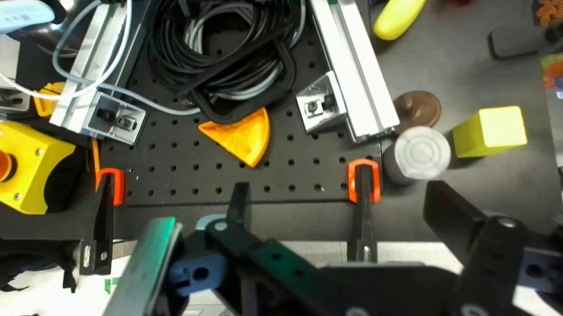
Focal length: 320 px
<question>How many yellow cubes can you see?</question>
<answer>Just one</answer>
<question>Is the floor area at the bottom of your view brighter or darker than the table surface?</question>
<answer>Much brighter</answer>
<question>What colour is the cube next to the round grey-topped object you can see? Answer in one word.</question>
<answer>Yellow</answer>
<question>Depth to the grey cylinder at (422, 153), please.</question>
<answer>0.256 metres.</answer>
